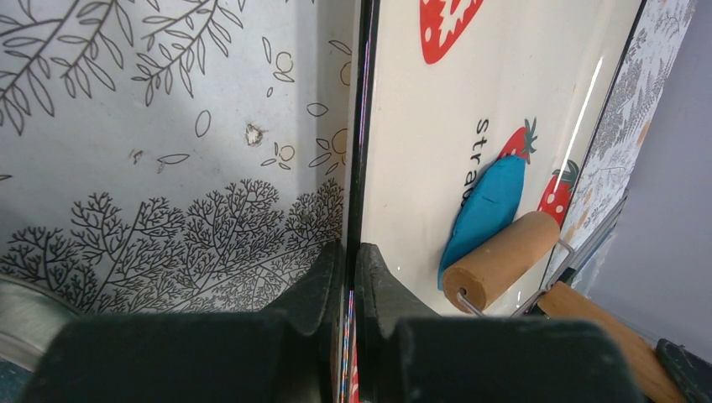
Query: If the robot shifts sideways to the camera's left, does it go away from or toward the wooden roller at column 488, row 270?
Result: Away from
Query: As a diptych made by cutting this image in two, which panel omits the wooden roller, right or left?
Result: Left
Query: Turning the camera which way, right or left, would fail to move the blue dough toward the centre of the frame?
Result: Left
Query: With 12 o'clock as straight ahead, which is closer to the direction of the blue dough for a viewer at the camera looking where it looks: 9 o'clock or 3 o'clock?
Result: 3 o'clock
